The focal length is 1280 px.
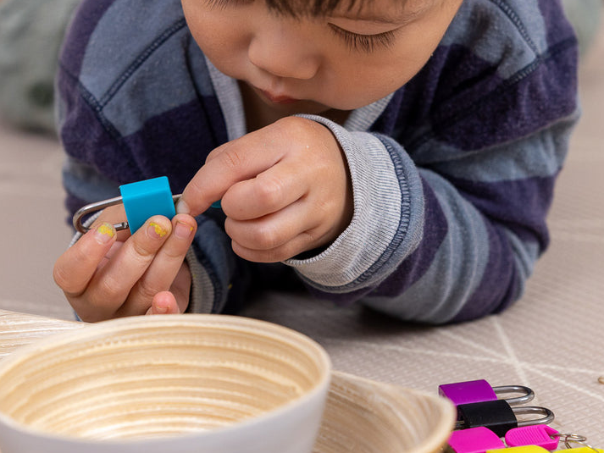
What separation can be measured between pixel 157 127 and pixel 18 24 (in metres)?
0.46

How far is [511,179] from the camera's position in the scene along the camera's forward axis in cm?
76

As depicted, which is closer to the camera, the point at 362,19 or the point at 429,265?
the point at 362,19

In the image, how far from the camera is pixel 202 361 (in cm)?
55

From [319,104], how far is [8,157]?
0.51m

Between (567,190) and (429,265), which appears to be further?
(567,190)

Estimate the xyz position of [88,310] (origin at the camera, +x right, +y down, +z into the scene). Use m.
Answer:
(-0.11, 0.04, 0.65)

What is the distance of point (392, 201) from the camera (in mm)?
647

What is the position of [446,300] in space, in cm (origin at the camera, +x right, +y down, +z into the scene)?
(8, 4, 73)

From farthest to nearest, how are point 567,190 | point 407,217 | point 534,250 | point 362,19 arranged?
point 567,190, point 534,250, point 407,217, point 362,19

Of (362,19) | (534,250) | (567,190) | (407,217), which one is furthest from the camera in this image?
(567,190)

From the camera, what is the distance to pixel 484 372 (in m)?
0.72

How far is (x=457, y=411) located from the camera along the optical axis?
0.63 meters

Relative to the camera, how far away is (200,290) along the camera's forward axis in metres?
0.71

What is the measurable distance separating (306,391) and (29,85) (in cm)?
70

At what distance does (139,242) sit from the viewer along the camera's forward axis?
60 centimetres

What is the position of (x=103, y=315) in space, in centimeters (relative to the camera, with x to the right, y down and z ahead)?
(-10, 4, 65)

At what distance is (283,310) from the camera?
2.66 ft

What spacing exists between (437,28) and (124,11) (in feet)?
0.72

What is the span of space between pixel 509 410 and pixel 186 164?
0.79 ft

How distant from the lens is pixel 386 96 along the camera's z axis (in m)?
0.70

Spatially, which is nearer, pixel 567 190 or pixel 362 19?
pixel 362 19

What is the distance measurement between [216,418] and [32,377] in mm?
83
